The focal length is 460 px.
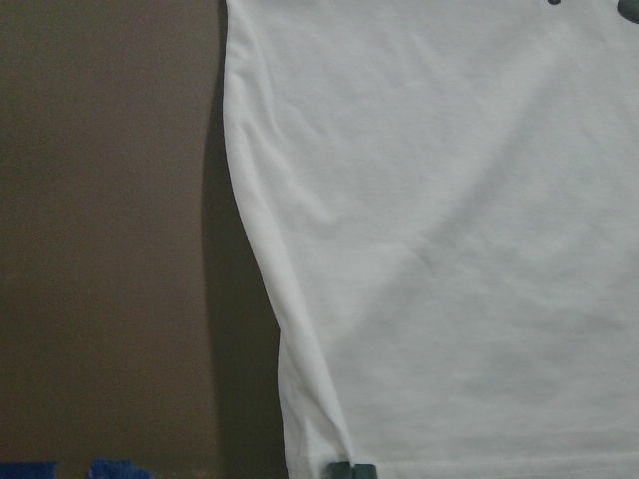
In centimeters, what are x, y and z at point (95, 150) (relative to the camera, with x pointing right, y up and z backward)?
(-10.1, 4.1, -20.8)

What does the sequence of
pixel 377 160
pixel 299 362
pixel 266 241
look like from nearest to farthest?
pixel 299 362
pixel 266 241
pixel 377 160

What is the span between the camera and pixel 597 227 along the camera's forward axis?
0.831 feet

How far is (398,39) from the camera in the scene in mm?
247

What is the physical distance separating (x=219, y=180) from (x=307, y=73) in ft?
0.234

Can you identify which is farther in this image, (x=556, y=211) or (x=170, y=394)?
(x=556, y=211)

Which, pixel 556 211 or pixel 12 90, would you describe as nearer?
pixel 12 90

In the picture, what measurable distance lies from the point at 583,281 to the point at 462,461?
113mm

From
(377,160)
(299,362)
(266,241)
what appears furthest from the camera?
(377,160)

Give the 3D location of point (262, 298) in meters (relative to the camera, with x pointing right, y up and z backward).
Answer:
(-0.026, -0.026, -0.211)

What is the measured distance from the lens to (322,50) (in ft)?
0.780

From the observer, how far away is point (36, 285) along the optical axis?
0.636 feet

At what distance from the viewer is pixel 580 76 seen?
26.8cm

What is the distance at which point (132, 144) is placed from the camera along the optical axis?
212 mm

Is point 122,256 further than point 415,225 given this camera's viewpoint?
No

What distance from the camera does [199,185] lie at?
0.214m

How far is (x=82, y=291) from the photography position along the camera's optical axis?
7.76 inches

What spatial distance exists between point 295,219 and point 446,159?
0.283ft

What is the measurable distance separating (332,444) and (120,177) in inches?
5.74

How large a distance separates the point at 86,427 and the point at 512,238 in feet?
0.708

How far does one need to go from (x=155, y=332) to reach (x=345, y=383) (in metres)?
0.087

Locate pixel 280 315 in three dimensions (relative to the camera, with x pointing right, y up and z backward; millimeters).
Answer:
(-17, -31, -197)

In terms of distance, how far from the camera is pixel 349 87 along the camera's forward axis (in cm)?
23.7
